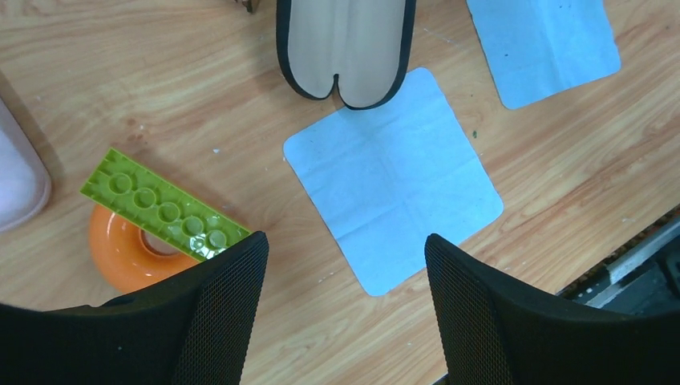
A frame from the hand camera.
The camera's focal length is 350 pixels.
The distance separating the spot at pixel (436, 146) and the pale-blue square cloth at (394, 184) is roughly five centimetres.
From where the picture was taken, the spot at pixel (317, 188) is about twenty-six centimetres away.
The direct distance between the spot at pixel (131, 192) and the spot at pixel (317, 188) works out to twelve centimetres.
